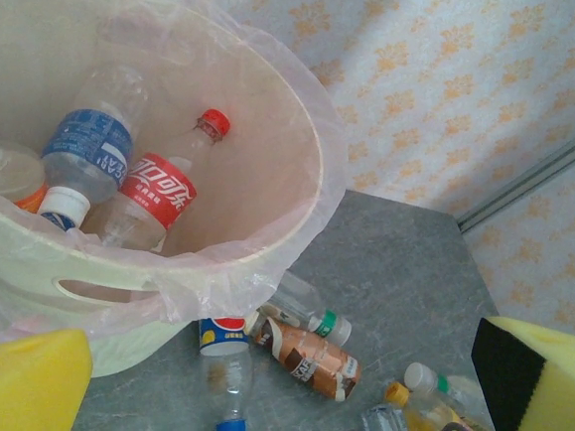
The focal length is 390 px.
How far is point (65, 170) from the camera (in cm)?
28.6
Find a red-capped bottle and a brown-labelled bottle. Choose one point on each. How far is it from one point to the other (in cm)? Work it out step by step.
Red-capped bottle: at (157, 192), depth: about 33.2 cm
Brown-labelled bottle: at (314, 360), depth: about 48.1 cm
Offset across the image: about 25.6 cm
Depth offset = 48.1 - 33.2 = 14.9 cm
Straight-line distance = sqrt(offset across the image^2 + depth offset^2) = sqrt(25.6^2 + 14.9^2) = 29.6 cm
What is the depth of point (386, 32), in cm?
53.2
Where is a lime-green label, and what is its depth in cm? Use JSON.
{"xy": [327, 324], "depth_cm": 53.0}
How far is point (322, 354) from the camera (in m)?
0.486
